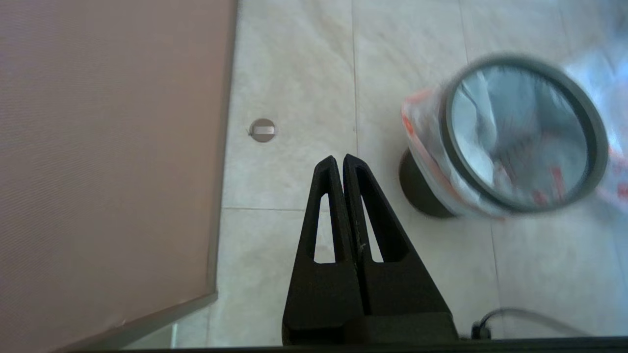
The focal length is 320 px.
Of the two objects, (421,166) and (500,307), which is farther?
(500,307)

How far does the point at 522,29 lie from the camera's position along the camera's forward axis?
0.923 metres

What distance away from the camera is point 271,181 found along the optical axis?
713 mm

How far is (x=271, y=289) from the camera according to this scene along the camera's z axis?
64.7 centimetres

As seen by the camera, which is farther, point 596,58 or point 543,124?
point 596,58

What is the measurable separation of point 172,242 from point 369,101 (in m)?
0.566

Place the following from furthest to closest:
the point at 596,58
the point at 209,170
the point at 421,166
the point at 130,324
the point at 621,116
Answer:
the point at 596,58
the point at 621,116
the point at 209,170
the point at 421,166
the point at 130,324

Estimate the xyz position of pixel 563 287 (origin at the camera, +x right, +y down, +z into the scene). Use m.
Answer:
(0.564, 0.240, 0.709)

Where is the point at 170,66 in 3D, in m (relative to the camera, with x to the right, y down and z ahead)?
(-0.194, -0.156, 0.436)

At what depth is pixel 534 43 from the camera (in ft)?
2.988

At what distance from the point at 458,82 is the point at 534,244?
1.566 ft

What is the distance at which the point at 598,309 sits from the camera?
70.4cm

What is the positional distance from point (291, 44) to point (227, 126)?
0.283 meters

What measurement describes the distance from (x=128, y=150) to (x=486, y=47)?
3.088 ft

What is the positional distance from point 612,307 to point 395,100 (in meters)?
0.679

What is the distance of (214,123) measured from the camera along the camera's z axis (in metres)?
0.643

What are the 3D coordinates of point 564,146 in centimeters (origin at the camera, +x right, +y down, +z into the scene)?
(41.4, -5.6, 51.9)

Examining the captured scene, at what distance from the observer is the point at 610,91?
760 mm

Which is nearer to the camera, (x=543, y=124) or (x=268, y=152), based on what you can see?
(x=543, y=124)

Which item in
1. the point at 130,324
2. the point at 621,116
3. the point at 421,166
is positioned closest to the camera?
the point at 130,324

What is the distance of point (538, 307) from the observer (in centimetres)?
69.0

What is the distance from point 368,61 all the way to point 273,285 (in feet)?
1.991

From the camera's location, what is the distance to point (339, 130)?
2.510 ft
